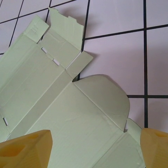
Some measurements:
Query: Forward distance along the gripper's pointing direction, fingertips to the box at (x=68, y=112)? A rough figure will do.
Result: Looks like 100 mm.
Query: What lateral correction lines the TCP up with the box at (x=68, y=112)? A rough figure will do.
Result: Estimate: 39 mm to the left.
